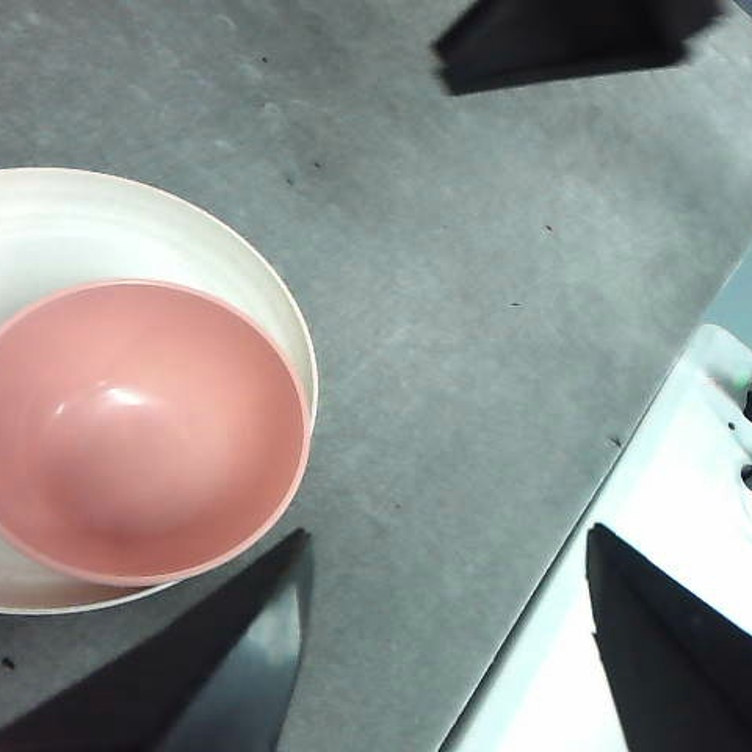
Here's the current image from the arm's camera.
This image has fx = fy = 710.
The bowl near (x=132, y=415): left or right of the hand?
Left.
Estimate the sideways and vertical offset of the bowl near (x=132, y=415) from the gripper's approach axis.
Left: 138mm, down: 52mm.
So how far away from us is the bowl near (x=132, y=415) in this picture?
~305mm.
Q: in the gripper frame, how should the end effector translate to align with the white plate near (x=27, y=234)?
Left: 171mm, up: 24mm.
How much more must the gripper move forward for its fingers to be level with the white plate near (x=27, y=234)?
~183mm.
